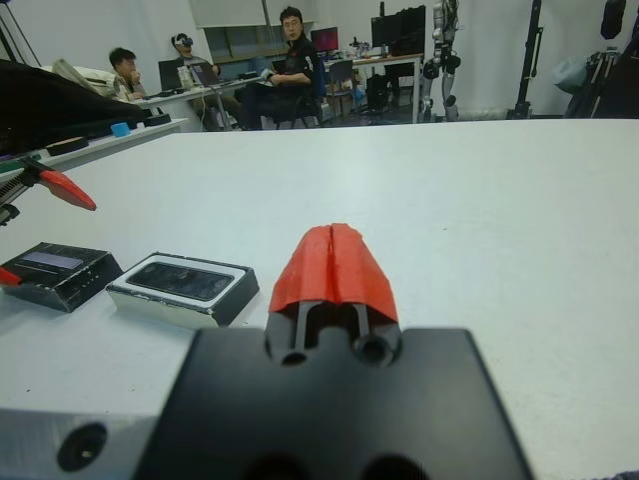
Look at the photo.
[request] Need the closer of point 340,194 and point 251,50 to the camera.
A: point 251,50
B: point 340,194
[reply] B: point 340,194
